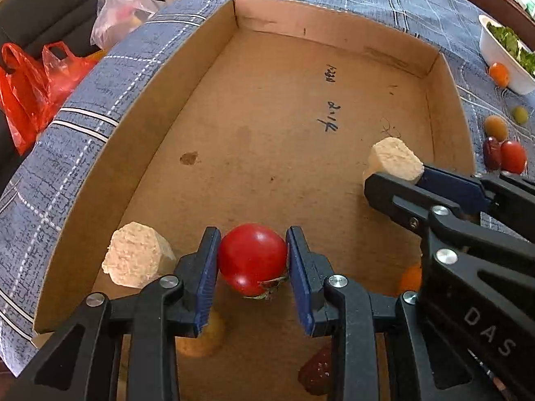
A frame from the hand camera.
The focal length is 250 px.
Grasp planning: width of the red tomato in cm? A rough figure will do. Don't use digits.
three centimetres
